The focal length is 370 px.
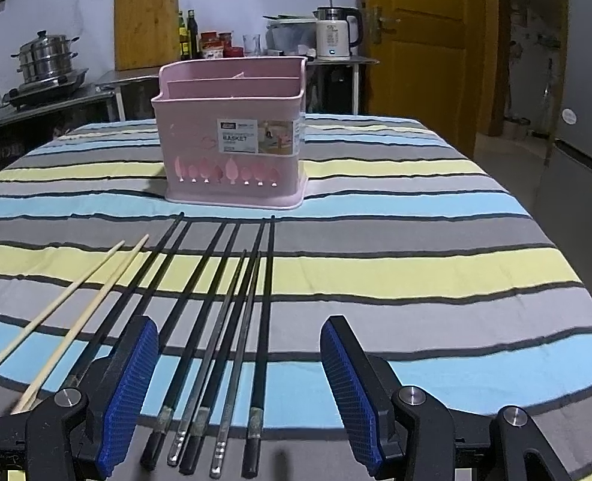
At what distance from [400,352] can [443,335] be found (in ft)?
0.113

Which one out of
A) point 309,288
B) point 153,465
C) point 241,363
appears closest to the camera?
point 153,465

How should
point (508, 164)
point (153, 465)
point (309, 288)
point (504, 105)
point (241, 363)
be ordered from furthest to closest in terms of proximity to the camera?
point (504, 105) > point (508, 164) > point (309, 288) > point (241, 363) > point (153, 465)

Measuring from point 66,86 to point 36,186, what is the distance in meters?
1.016

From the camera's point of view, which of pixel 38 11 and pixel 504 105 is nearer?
pixel 38 11

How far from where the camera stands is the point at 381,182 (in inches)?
16.12

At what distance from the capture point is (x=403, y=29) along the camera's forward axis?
153.5 cm

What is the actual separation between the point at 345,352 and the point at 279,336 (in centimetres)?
13.2

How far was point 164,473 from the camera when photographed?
0.470 feet

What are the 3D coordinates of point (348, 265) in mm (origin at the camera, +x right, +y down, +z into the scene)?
(41, 19, 286)

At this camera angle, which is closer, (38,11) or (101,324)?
(101,324)

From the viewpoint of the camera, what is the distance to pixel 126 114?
144.7cm

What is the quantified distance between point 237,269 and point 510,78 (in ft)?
12.315

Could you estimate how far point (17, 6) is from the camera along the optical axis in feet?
3.687

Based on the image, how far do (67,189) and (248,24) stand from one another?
1.577 m

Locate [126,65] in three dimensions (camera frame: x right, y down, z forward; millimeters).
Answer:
(-778, -837, 1475)

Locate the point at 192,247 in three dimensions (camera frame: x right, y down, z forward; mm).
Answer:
(-86, 6, 303)

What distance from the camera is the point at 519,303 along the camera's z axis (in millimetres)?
242

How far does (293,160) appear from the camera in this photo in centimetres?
34.1

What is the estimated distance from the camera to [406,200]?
367 mm

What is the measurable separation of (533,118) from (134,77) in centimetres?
378.4

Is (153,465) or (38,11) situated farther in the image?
(38,11)

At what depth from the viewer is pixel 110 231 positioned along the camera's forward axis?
1.049 ft
